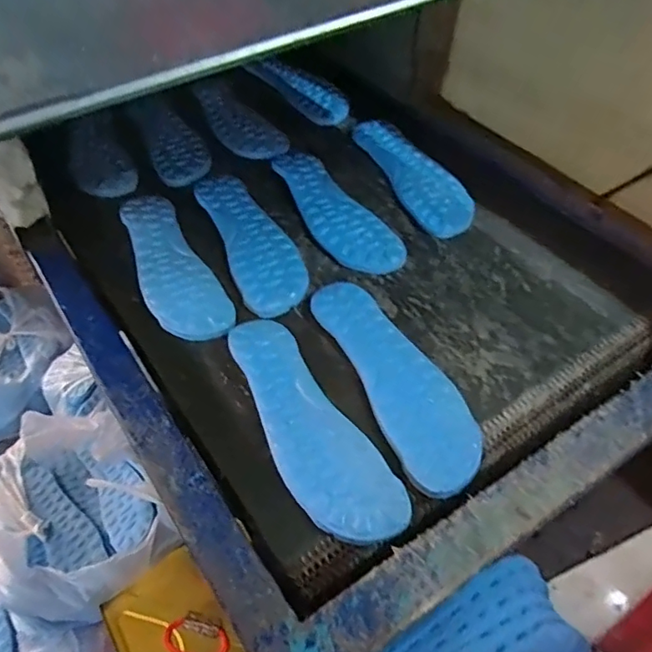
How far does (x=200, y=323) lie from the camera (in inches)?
20.87

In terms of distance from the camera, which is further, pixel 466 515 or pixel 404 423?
pixel 404 423

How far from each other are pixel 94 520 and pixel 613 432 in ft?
2.197

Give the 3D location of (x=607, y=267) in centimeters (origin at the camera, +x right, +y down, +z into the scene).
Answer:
(30.1, -5.9, 61.3)

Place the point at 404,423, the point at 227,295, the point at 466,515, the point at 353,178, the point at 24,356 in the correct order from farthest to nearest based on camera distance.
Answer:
the point at 24,356 > the point at 353,178 > the point at 227,295 > the point at 404,423 > the point at 466,515

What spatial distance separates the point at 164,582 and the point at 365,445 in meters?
0.510

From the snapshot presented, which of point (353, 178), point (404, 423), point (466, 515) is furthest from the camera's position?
point (353, 178)

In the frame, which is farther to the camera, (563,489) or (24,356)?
(24,356)

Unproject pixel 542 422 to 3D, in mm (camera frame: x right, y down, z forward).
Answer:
(195, 90, 495)

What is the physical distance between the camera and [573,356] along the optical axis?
53.6 cm

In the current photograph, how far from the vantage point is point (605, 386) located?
0.531 metres

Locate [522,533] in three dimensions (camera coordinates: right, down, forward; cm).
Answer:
(15.0, 16.1, 40.9)

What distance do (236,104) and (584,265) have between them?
1.656ft

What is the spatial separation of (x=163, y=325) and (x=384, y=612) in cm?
33.8

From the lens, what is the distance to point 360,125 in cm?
77.2

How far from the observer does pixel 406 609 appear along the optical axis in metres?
0.367

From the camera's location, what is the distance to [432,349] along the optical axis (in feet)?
1.736

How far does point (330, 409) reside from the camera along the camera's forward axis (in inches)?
18.42

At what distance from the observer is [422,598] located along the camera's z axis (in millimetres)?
373

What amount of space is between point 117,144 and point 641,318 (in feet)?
2.091

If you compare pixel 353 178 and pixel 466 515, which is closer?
pixel 466 515

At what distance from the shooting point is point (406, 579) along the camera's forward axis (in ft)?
1.248

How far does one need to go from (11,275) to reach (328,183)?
0.936 meters
